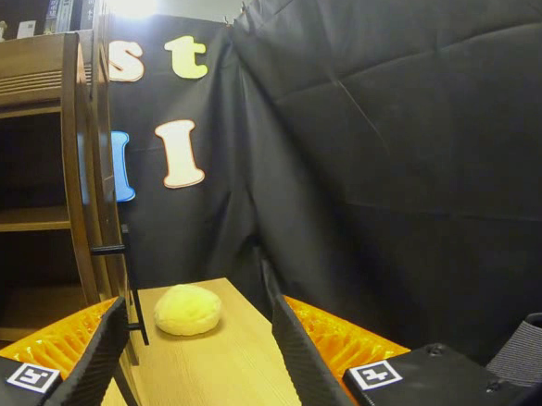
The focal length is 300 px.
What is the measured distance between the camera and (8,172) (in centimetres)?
58.2

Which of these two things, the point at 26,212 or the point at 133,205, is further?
the point at 133,205

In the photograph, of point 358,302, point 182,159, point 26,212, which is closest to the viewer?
point 26,212

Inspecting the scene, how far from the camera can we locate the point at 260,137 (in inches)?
46.77

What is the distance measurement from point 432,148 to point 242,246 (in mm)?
996

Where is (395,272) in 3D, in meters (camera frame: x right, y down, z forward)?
(0.318, 0.198, 0.691)

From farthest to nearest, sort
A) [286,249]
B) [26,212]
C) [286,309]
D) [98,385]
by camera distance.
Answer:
[286,249] → [26,212] → [286,309] → [98,385]

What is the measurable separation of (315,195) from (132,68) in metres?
1.064

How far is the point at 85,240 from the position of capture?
7.21 inches

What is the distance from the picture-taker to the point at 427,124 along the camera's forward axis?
0.544m

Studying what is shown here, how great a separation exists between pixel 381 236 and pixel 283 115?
1.943 feet

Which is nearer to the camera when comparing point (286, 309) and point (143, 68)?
point (286, 309)

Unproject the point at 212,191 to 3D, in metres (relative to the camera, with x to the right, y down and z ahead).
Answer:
(-0.270, -0.058, 1.368)

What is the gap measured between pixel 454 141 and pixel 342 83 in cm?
37.2

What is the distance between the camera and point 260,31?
3.601ft

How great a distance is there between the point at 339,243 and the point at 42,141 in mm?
951

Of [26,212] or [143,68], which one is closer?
[26,212]

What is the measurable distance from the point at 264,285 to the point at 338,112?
2.695 feet

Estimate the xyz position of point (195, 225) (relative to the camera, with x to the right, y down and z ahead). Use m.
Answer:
(-0.345, 0.120, 1.340)

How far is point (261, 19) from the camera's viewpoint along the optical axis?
107.5 centimetres

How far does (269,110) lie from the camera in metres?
1.161

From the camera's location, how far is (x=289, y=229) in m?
1.092

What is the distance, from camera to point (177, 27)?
128.6 cm
